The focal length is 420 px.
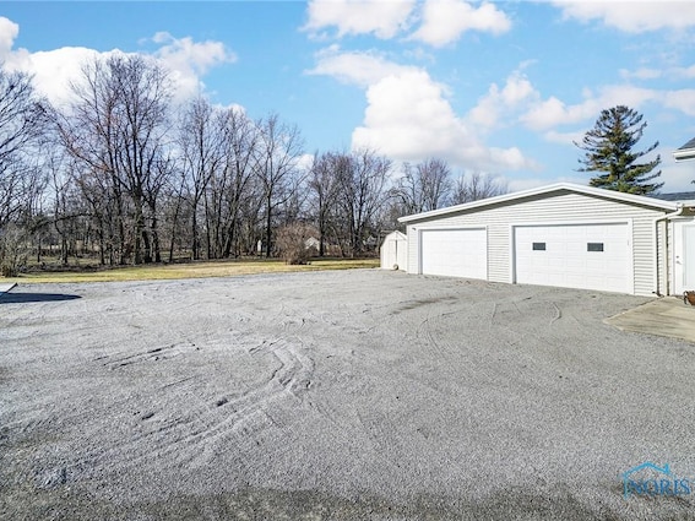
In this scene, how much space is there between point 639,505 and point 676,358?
345cm

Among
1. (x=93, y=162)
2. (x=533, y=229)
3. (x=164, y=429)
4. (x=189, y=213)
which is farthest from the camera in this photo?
(x=189, y=213)

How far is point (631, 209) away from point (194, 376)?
36.3 feet

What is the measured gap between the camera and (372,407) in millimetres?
3442

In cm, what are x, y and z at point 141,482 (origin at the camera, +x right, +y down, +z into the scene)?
(-115, 125, 239)

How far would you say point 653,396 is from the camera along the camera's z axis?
3568mm

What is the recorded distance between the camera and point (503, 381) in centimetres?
402

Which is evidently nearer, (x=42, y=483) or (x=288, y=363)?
(x=42, y=483)

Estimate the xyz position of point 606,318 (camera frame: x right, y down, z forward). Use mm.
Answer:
(4577, 1019, 7261)

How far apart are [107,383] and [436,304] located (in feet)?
21.1

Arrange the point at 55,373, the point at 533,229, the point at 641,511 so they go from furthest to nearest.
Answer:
the point at 533,229, the point at 55,373, the point at 641,511

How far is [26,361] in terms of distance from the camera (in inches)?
192

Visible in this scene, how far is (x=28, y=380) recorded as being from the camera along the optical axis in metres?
4.17

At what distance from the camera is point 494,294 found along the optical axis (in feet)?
34.4

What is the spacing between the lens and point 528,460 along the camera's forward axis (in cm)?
257

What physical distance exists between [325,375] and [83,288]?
36.1ft

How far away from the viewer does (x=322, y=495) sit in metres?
2.26

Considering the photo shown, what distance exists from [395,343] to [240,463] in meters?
3.27

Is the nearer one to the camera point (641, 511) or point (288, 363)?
point (641, 511)

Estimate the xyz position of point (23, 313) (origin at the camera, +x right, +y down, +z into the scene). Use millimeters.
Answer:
(-6079, 992, 8100)

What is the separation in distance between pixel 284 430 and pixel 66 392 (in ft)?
7.22

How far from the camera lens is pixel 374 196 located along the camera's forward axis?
38.8m

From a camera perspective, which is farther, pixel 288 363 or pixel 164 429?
pixel 288 363
